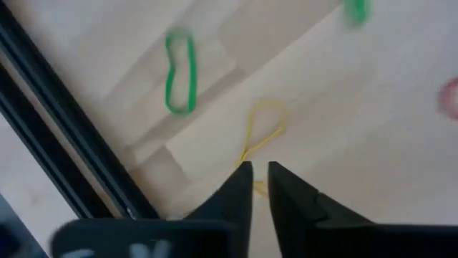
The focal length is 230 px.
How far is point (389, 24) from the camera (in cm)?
16.6
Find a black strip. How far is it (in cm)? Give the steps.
Location: (18, 46)
Edge pixels: (57, 125), (80, 108)
Size in the image = √((80 - 57)² + (125 - 108)²) = 29 px
Actual size ≈ 2.8 cm
Distance = focal length · actual size / size in the image = 230 · 2.8 / 29 = 22.2 cm
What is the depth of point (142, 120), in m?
0.231
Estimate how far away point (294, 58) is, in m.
0.186
